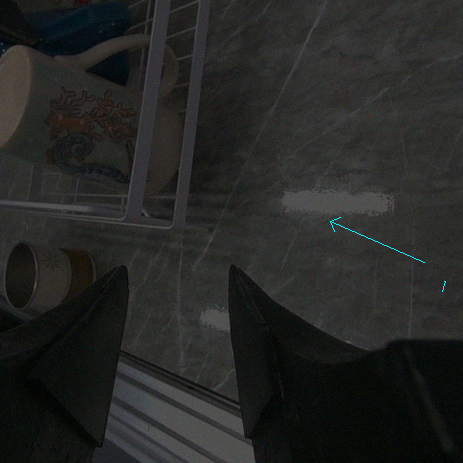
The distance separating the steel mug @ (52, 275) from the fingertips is 12 inches.
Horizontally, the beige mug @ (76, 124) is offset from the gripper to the left.
